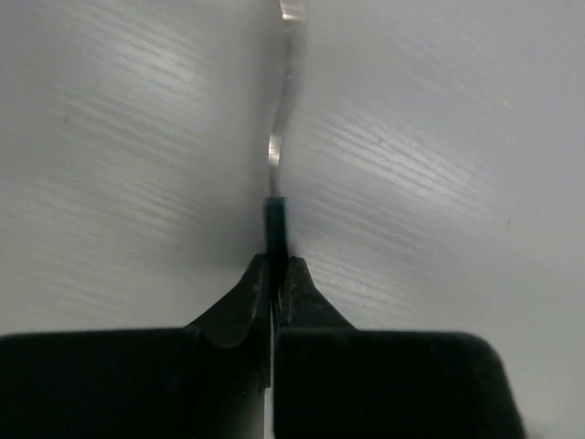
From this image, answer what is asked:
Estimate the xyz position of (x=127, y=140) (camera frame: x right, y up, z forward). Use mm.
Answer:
(-59, 29, 124)

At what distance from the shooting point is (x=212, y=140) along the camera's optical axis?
12.7 centimetres

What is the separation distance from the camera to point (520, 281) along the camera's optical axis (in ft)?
0.558

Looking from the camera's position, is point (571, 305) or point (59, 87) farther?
point (571, 305)

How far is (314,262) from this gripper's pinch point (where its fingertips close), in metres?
0.014

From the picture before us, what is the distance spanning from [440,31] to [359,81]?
3.2cm

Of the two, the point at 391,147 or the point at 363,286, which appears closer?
the point at 391,147

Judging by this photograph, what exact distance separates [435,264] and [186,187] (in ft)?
0.365

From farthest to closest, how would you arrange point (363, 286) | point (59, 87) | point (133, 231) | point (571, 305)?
point (571, 305) > point (363, 286) > point (133, 231) > point (59, 87)

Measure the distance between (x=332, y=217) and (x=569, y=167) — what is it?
102 mm

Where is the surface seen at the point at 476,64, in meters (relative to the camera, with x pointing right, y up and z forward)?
(0.065, 0.057, 0.127)

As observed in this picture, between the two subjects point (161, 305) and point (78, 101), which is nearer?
point (78, 101)

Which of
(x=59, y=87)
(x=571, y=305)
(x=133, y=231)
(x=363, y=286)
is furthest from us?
(x=571, y=305)

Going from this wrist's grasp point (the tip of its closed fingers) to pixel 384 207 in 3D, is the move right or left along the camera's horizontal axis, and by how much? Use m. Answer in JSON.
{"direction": "right", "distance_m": 0.042}

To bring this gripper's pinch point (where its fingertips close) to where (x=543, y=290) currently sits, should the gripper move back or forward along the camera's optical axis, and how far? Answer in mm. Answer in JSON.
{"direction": "forward", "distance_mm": 25}

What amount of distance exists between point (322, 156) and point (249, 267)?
0.049 metres

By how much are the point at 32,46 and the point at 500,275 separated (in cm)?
20.3

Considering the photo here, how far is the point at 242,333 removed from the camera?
7.2cm

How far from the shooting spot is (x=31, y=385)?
0.031 meters

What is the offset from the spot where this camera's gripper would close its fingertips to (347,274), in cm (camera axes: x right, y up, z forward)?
(2.9, -0.6, 0.7)

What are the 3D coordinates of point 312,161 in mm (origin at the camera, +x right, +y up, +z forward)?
(6, 24, 134)

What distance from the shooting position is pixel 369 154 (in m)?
0.136

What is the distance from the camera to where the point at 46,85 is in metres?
0.114

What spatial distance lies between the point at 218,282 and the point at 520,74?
0.463 feet

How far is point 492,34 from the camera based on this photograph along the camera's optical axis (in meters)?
0.123

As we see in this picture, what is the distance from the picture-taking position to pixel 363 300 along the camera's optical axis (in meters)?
0.163

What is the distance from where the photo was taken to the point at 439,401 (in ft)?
0.097
